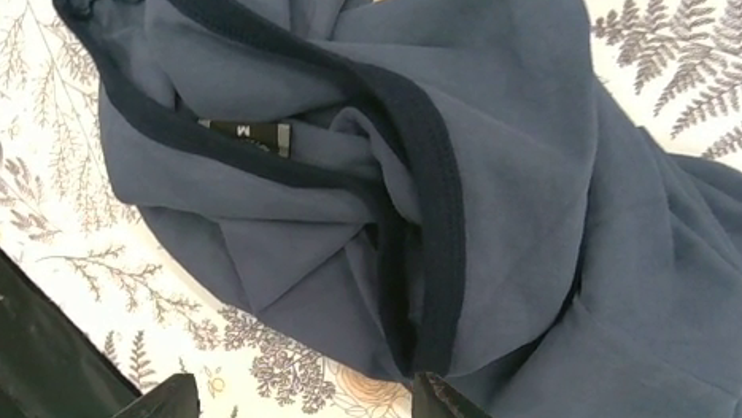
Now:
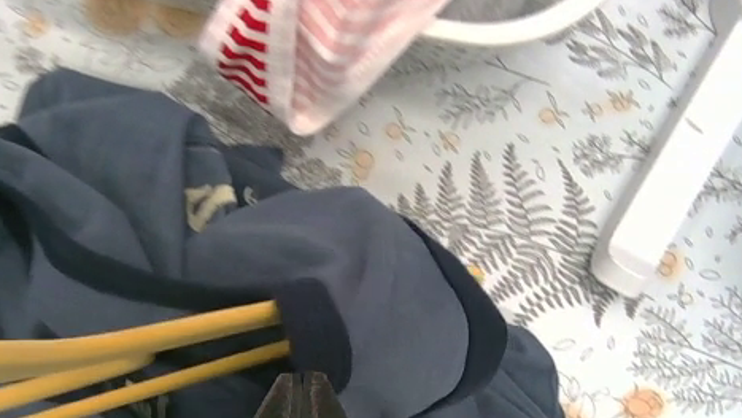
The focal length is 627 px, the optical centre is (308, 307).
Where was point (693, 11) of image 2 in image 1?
out of view
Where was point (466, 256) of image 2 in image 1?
[697, 89]
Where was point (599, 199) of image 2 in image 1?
out of view
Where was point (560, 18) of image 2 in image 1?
out of view
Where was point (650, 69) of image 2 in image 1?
out of view
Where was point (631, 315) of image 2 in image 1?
out of view
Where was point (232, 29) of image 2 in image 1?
out of view
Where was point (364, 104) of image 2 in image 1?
out of view
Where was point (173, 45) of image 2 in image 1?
out of view
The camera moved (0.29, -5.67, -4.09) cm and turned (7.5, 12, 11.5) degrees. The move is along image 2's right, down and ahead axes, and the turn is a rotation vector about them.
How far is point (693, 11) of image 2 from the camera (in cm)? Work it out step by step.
Same point in image 1: out of view, so can't triangulate
Depth by eye ≈ 35.3 cm
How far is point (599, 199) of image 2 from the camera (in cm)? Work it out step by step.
Same point in image 1: out of view, so can't triangulate
Depth by eye ≈ 35.4 cm
